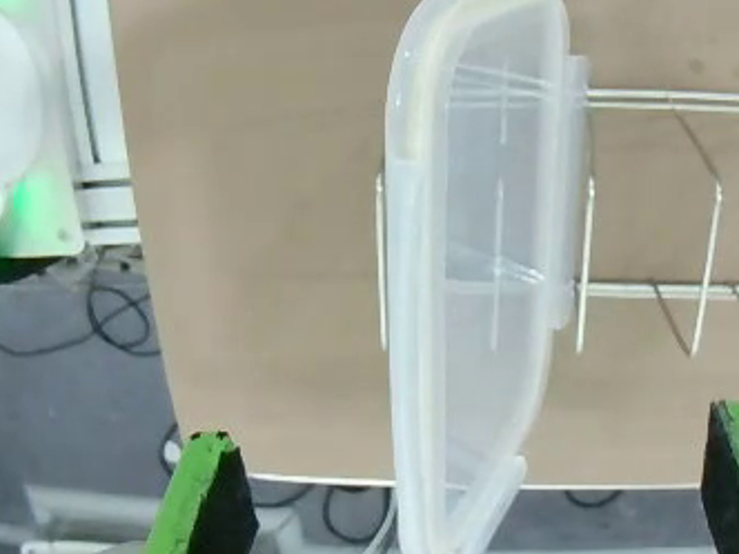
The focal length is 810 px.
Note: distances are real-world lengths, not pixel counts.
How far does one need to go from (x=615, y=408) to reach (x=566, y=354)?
4.0cm

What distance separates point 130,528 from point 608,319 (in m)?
1.715

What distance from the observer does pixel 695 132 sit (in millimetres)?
329

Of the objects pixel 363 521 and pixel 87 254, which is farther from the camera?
pixel 363 521

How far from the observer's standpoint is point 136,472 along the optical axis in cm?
175.2

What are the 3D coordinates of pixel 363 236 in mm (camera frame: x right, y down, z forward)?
(-3, -19, 377)

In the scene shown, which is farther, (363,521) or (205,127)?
(363,521)

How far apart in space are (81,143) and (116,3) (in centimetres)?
20.8

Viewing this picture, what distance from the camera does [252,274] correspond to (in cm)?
39.6

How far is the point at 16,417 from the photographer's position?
176.0 centimetres

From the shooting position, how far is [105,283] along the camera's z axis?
156.9cm

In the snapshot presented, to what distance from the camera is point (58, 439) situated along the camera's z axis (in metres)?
1.760

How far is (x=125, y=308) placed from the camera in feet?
5.192

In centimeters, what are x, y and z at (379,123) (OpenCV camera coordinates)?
(0.4, -6.8, 35.4)

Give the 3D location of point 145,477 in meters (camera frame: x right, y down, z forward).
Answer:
(-0.514, 0.447, 1.751)

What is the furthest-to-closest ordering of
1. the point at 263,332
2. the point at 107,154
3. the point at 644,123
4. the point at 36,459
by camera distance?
the point at 36,459 > the point at 107,154 > the point at 263,332 > the point at 644,123

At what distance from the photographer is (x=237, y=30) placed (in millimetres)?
350

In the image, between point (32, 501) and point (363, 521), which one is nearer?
point (363, 521)

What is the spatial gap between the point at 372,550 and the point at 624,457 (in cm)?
133.0

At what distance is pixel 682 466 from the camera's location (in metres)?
0.394

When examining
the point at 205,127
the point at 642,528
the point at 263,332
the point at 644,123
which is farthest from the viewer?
the point at 642,528

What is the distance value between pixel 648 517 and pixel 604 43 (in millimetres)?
1444

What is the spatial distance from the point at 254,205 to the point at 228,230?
0.020 m
